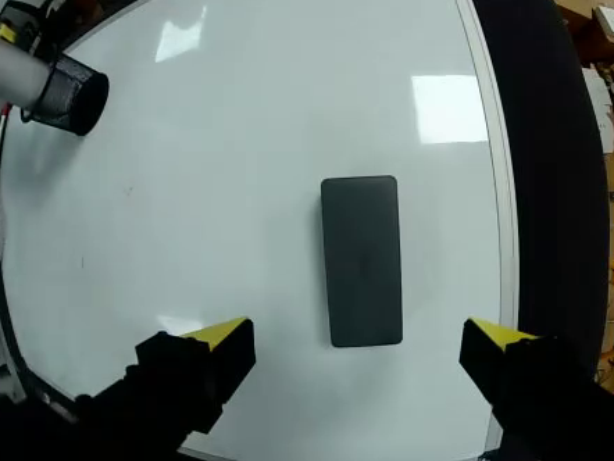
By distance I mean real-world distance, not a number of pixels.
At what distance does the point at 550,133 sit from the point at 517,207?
0.079 metres

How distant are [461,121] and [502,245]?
0.103 m

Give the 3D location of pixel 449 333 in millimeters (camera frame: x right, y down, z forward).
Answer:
(109, 84, 201)

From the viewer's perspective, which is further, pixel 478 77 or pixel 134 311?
pixel 134 311

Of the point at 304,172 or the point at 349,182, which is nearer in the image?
the point at 349,182

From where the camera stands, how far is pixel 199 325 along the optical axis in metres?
0.245

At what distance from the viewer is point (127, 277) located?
10.32 inches

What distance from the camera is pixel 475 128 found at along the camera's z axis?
0.190 metres

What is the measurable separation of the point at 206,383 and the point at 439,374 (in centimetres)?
20.3

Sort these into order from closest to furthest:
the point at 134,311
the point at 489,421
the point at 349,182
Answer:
1. the point at 349,182
2. the point at 489,421
3. the point at 134,311

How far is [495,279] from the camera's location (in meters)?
0.192

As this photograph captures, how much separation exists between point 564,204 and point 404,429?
24.8 cm

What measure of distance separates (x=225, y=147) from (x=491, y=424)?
0.353m

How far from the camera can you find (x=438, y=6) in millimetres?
190

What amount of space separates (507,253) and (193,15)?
1.263ft

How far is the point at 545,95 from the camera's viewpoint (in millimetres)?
175

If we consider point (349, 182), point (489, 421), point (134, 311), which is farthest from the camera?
point (134, 311)

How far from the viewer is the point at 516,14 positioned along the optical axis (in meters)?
0.173

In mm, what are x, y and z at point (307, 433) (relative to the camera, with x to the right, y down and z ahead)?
(-7, 193, 230)

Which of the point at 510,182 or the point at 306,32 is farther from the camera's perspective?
the point at 306,32

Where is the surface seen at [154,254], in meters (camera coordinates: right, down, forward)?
(-0.146, 0.024, 0.252)

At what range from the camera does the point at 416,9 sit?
0.637 feet

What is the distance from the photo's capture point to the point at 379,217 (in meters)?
0.172
